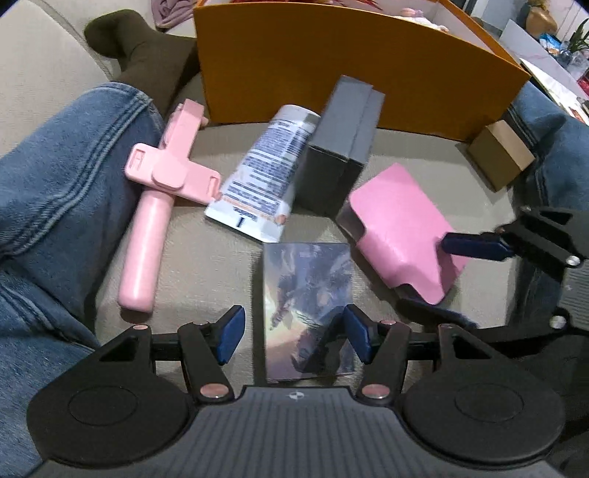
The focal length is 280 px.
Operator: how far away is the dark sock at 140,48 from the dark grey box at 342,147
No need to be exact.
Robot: 0.31 meters
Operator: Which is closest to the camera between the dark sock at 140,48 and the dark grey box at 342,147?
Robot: the dark grey box
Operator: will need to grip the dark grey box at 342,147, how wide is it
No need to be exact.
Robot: 0.03 meters
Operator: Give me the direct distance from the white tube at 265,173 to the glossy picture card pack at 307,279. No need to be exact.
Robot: 0.08 meters
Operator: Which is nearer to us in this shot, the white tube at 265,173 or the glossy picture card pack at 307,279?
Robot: the glossy picture card pack
